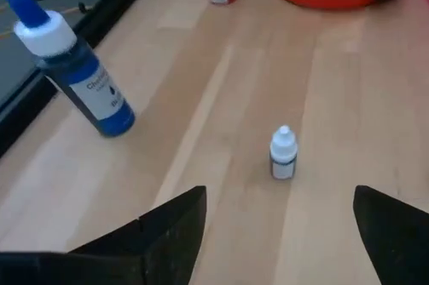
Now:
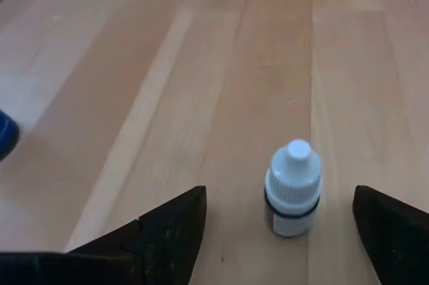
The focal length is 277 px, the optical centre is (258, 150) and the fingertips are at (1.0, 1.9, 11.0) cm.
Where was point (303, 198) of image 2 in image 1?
[288, 152]
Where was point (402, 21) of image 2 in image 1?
[371, 61]
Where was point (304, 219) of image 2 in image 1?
[289, 166]
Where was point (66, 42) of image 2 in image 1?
[157, 60]
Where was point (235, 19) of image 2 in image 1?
[262, 54]
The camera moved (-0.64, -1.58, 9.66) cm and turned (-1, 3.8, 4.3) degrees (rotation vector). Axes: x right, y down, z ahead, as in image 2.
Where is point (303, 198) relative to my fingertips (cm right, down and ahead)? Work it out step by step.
In image 1: (288, 152)
Lens distortion: small
Corrected for the turn = (288, 152) rotated by (1, -3.8, -4.3) degrees = (269, 146)
Parallax in y = 146 - 198 = -52 px
Pixels from centre = 146 - 150 = -4 px
Depth = (focal length * move down - pixels from centre * move ahead) / parallax = (277 * (-1.58) - (-4) * 9.66) / (-52) = (-437.66 - (-38.64)) / (-52) = -399.02 / (-52) = 7.7 cm
Right of the camera = (x - centre x) * depth / focal length = (303 - 258) * 7.7 / 277 = 1.3 cm
Down from the camera = (y - centre y) * depth / focal length = (198 - 150) * 7.7 / 277 = 1.3 cm
Offset = (right, down, depth) - fingertips = (1.3, 1.3, 7.7) - (1.0, 1.9, 11.0) = (0.3, -0.6, -3.3) cm
Between the fingers? maybe
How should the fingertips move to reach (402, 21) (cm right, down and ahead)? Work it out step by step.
In image 1: (371, 61)
Lens distortion: small
Corrected for the turn = (371, 61) rotated by (1, -3.8, -4.3) degrees = (344, 50)
Parallax in x = 344 - 402 = -58 px
Pixels from centre = 344 - 258 = 86 px
Depth = (focal length * move right - pixels from centre * move ahead) / parallax = (277 * (-0.64) - 86 * 9.66) / (-58) = (-177.28 - 830.76) / (-58) = -1008.04 / (-58) = 17.4 cm
Right of the camera: about 9.2 cm
Down from the camera: about -8.2 cm
Offset = (right, down, depth) - fingertips = (9.2, -8.2, 17.4) - (1.0, 1.9, 11.0) = (8.2, -10.1, 6.4) cm
Between the fingers? no
